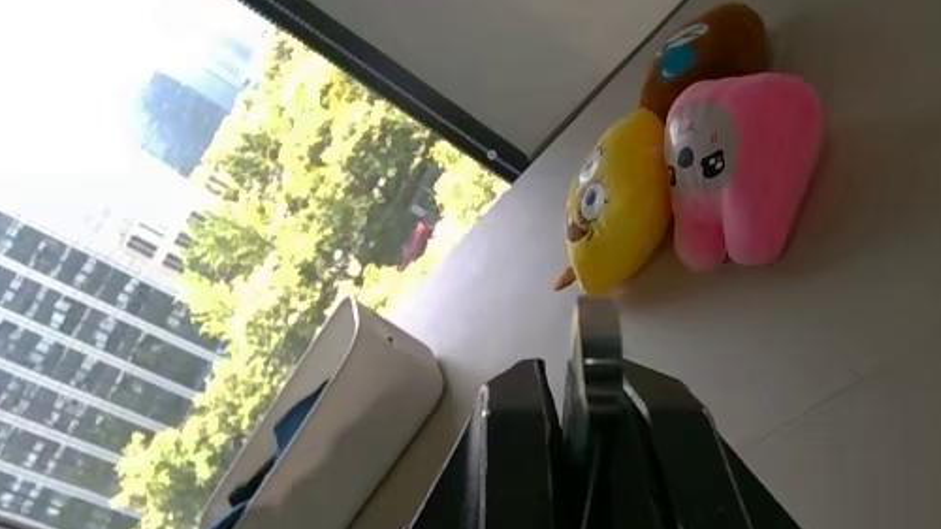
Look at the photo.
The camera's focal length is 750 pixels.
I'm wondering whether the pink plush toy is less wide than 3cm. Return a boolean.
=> False
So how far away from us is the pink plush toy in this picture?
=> 33.5cm
